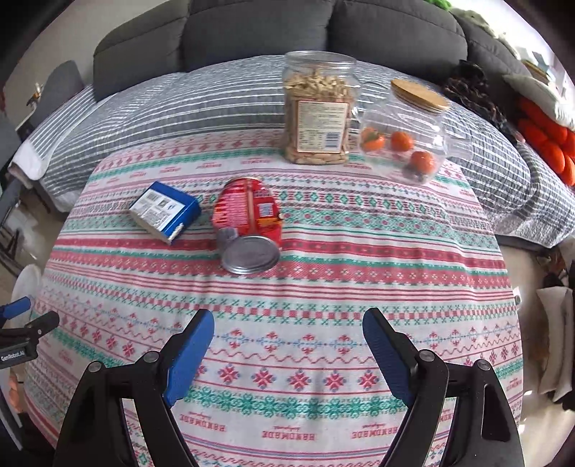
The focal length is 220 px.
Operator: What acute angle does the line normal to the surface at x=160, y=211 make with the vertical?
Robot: 4 degrees
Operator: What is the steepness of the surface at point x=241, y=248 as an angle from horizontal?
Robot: 82 degrees
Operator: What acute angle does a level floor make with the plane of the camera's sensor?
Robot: 36 degrees
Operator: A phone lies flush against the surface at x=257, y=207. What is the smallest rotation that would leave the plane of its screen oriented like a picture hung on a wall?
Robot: 60 degrees
